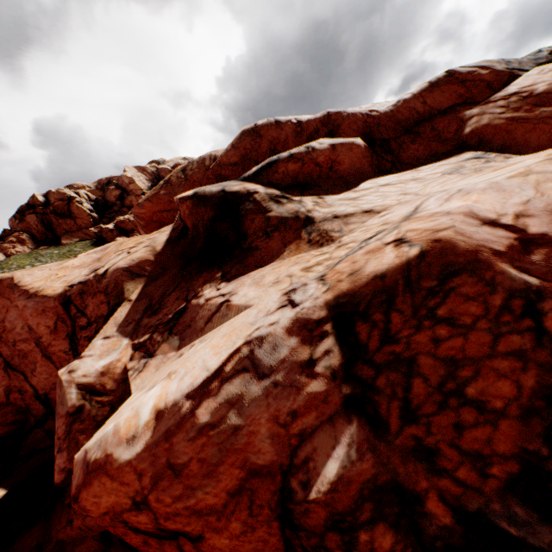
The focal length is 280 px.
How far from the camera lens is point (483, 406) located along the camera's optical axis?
411 centimetres

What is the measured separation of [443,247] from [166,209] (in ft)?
71.5

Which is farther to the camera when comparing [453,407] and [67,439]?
[67,439]

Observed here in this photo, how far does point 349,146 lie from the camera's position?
49.1 feet

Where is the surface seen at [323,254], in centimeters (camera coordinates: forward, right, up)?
(921, 160, 71)

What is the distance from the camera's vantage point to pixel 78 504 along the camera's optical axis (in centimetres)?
560

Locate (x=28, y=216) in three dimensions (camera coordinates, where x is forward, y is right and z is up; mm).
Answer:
(57688, -51829, 12529)

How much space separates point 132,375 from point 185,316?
2.71 metres

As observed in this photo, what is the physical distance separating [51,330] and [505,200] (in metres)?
20.0

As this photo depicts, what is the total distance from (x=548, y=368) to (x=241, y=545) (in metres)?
5.93

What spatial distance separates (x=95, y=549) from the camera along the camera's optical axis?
804 cm

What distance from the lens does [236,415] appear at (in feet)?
17.0

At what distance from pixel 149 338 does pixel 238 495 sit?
7207mm

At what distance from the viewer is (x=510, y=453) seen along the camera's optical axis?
3.85 m

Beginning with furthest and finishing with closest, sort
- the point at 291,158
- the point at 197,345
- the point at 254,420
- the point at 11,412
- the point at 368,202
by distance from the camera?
the point at 11,412, the point at 291,158, the point at 368,202, the point at 197,345, the point at 254,420

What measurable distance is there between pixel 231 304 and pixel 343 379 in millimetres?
4993

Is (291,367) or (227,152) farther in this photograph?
(227,152)

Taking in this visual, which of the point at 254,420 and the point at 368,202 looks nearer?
the point at 254,420

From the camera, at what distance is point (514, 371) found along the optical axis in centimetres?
403

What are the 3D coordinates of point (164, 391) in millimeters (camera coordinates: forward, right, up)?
(6238, -2525, -2603)

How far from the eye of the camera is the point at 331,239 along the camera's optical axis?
998 cm

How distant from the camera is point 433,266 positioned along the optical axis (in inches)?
203

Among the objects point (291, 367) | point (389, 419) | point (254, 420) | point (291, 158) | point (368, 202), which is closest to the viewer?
point (389, 419)
